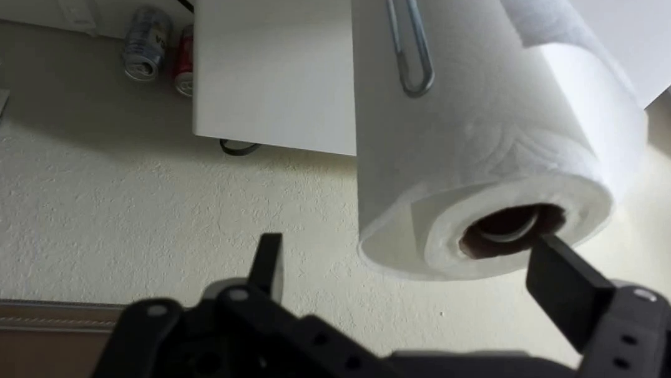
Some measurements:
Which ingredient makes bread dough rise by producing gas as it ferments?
Yeast
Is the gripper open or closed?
The gripper is open, with its two black fingers spread apart.
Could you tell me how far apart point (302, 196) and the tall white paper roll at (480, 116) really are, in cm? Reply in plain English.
The estimated distance from the tall white paper roll at (480, 116) to point (302, 196) is 54.8 cm.
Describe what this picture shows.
A black gripper is near a roll of white paper towels with a metal paperclip-like object by it, with a white surface, a pale textured wall or floor, and two drink cans in the background.
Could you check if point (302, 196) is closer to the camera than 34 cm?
no
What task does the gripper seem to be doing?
It seems to be reaching for or working around the roll of paper towels.
